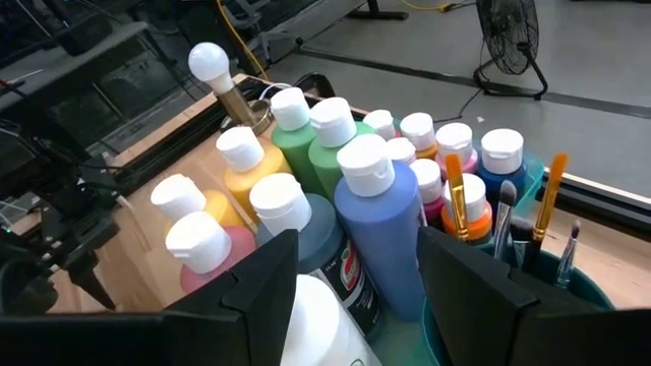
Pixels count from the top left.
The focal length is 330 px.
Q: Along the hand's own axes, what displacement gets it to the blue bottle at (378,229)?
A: Right: 0.015 m / down: 0.032 m / forward: 0.065 m
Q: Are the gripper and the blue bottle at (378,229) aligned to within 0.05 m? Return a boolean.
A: True
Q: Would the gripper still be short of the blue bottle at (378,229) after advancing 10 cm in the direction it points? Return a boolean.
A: False
